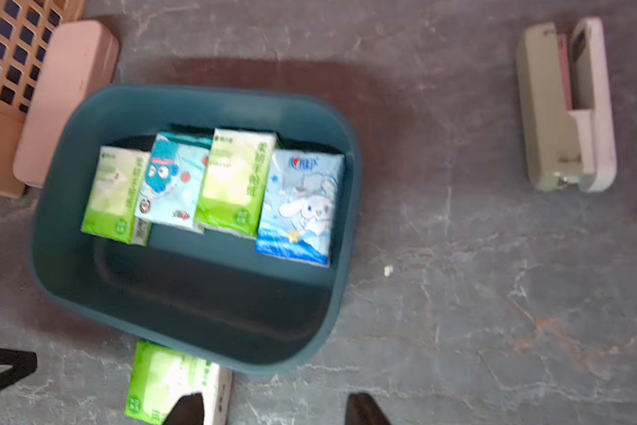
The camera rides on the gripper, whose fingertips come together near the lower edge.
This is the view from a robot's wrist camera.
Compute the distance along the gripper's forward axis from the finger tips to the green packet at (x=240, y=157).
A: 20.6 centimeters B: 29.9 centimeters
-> A: 20.6 centimeters
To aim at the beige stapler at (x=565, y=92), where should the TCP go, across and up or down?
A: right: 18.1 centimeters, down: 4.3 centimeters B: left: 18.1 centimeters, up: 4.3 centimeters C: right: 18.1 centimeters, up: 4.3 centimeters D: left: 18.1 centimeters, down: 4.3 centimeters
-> C: right: 18.1 centimeters, up: 4.3 centimeters
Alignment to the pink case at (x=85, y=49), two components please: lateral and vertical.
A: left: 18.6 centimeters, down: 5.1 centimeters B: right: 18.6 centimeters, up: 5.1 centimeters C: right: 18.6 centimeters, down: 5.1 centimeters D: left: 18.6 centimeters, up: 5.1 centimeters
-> D: left: 18.6 centimeters, up: 5.1 centimeters
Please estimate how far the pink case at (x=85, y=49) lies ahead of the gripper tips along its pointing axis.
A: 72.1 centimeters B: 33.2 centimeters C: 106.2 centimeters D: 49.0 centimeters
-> B: 33.2 centimeters
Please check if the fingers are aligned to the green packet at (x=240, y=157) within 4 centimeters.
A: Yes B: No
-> A: Yes
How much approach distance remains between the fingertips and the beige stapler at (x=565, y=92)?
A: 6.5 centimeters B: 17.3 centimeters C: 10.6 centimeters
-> B: 17.3 centimeters
